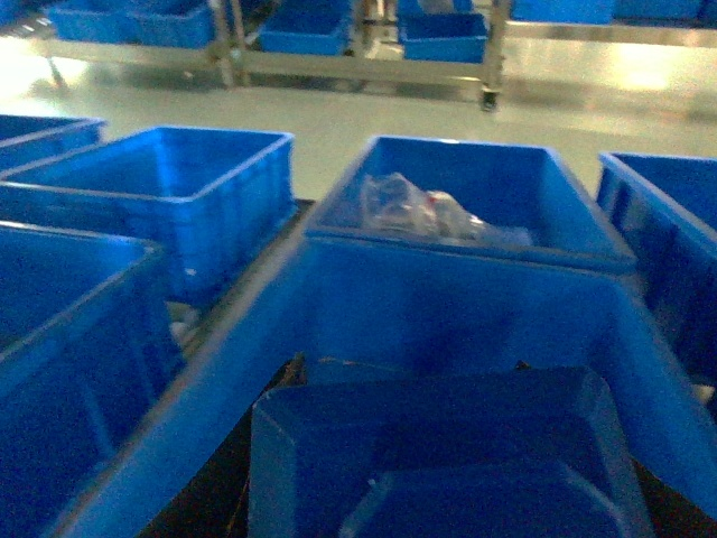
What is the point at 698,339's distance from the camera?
19.78 inches

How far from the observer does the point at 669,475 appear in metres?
0.290

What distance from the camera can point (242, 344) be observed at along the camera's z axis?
333mm

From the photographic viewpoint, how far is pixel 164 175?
3.156 feet

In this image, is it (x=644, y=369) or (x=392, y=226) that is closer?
(x=644, y=369)

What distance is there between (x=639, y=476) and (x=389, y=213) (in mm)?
637

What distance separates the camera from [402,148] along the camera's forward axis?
883mm

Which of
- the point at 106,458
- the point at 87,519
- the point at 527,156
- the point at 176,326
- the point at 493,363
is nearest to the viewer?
the point at 87,519

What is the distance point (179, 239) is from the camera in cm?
58.9

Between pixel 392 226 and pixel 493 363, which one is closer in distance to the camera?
pixel 493 363

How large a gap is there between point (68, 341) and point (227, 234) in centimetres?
34.5

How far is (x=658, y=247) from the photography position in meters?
0.597

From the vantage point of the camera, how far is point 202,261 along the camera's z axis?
0.617 metres

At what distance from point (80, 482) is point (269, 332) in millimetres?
203

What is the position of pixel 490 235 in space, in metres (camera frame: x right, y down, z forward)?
(0.214, -0.077, 0.789)

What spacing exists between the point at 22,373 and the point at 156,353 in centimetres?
14.6

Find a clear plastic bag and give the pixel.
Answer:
[426,207]

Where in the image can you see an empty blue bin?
[448,297]

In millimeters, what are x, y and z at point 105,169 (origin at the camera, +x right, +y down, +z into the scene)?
(-471, -199, 811)
